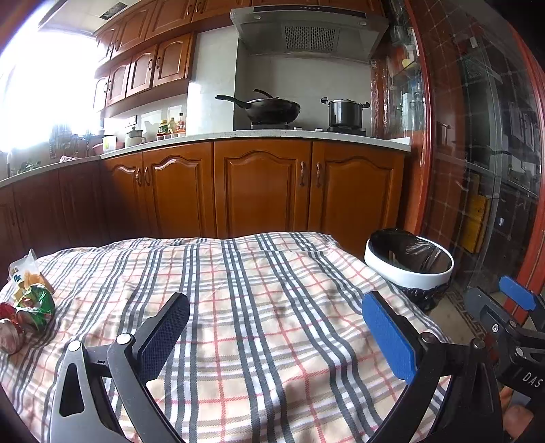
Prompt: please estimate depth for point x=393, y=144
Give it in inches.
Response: 28.1 inches

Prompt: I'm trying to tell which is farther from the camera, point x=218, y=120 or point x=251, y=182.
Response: point x=218, y=120

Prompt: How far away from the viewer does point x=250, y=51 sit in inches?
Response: 39.9 inches

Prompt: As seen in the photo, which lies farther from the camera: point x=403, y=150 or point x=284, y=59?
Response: point x=284, y=59

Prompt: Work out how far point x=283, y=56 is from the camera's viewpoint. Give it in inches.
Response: 40.9 inches

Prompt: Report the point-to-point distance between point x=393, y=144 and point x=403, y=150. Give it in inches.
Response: 2.1 inches

